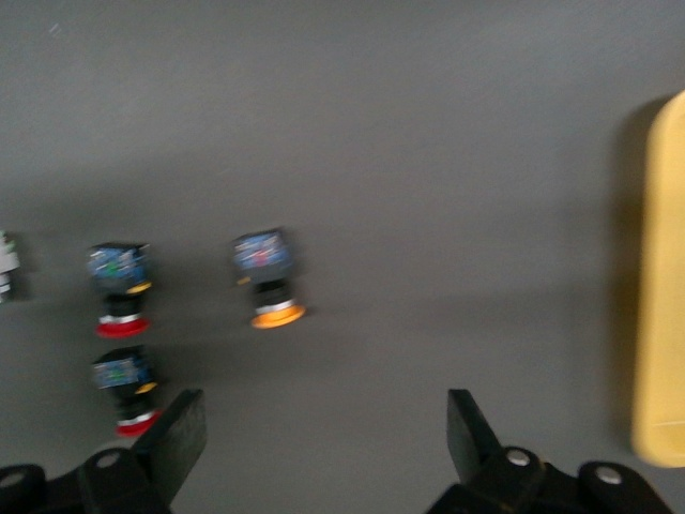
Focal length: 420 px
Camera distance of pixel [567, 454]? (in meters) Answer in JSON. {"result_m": 0.405}
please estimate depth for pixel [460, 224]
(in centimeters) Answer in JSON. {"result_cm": 34.9}
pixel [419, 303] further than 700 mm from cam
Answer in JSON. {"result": false}
